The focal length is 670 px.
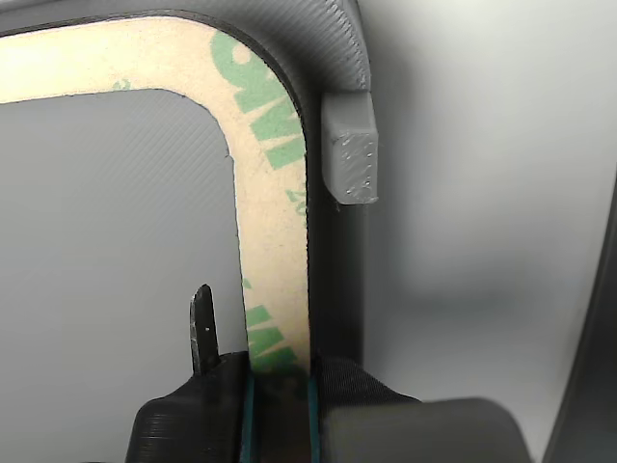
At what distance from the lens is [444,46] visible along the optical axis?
0.161 m

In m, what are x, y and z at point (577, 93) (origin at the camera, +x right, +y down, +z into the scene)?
(0.071, -0.042, 0.166)

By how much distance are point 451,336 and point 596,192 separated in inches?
2.62

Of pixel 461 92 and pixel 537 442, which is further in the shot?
pixel 537 442

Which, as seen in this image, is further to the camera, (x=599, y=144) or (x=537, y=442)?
(x=537, y=442)

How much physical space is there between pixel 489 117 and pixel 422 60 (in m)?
0.024

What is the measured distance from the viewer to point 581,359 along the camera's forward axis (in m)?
0.215

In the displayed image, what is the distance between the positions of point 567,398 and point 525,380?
0.022 meters

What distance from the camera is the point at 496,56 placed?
16.2 centimetres

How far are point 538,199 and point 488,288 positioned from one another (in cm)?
3.4

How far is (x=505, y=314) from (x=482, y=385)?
0.103 ft

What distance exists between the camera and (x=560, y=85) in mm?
165

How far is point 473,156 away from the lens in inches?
6.96

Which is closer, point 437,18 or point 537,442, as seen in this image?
point 437,18

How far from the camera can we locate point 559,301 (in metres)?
0.203

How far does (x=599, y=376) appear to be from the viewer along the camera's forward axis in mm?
216

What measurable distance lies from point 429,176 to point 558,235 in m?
0.046

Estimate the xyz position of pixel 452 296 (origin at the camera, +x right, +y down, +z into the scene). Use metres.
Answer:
(0.041, 0.015, 0.202)

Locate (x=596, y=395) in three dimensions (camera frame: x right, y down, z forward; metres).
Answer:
(0.103, 0.056, 0.221)

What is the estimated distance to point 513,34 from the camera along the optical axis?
15.8cm

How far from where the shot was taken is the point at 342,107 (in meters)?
0.117
